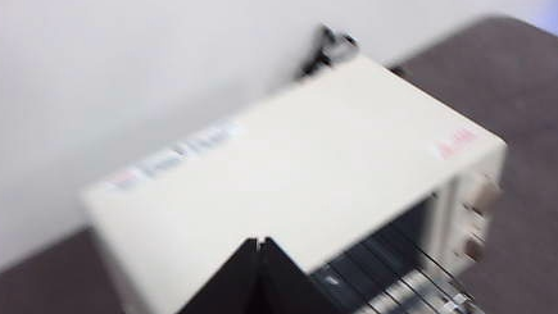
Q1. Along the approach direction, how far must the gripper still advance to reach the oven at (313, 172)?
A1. 38.9 centimetres

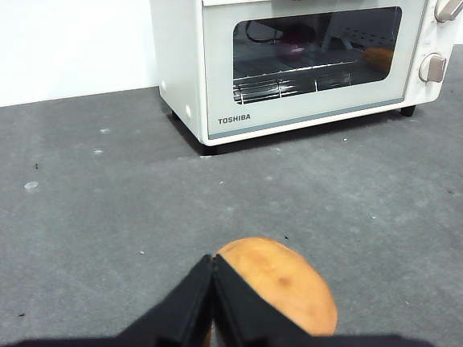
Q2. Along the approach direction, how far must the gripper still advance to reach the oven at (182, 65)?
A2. 35.4 centimetres

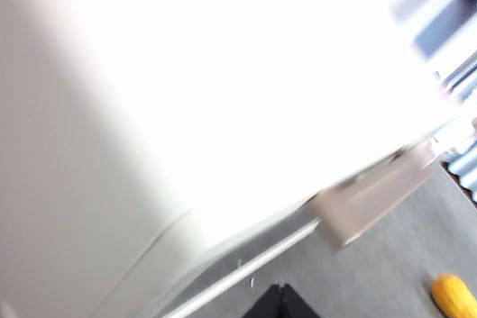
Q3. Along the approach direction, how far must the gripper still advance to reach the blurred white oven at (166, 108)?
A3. 2.4 centimetres

